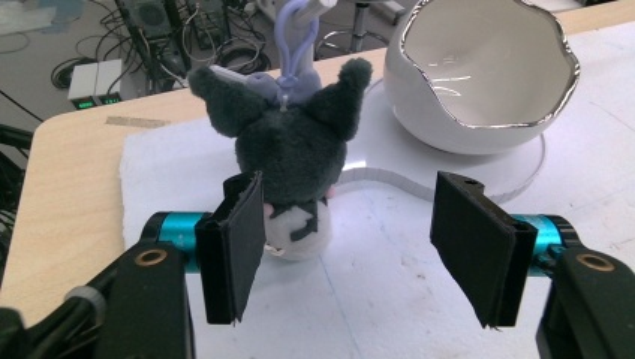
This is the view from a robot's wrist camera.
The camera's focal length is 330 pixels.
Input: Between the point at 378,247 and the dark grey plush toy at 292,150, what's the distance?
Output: 0.109 m
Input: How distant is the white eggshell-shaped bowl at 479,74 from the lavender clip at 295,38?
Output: 0.201 m
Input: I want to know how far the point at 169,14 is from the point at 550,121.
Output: 1.420 m
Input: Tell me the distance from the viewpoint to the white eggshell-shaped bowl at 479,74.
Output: 0.288 m
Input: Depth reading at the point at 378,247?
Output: 0.236 m
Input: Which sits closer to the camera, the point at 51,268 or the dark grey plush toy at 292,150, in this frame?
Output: the dark grey plush toy at 292,150
